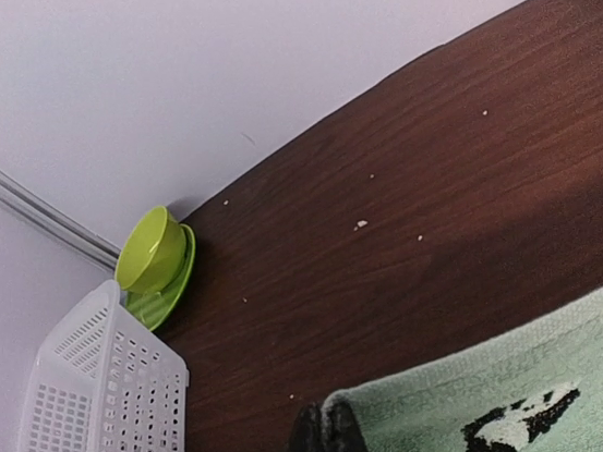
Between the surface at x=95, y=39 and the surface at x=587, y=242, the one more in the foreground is the surface at x=587, y=242.
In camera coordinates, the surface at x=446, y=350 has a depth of 0.19 m.
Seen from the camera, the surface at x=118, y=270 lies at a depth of 0.43 m.
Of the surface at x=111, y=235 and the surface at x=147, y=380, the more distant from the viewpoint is the surface at x=111, y=235.
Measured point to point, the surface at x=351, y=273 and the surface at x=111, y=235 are 0.42 m apart.
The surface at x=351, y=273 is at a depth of 0.27 m.
